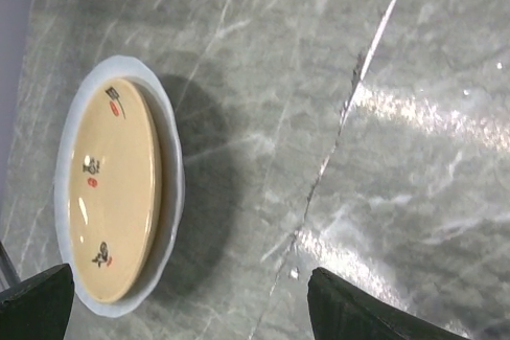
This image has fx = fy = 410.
Can you tell me the distance from the gripper's fingers to the tan plate near (116, 166)? Answer: about 17.7 cm
Can you tell me the distance from the gripper's fingers to the white plate near (125, 67)? Answer: about 17.6 cm
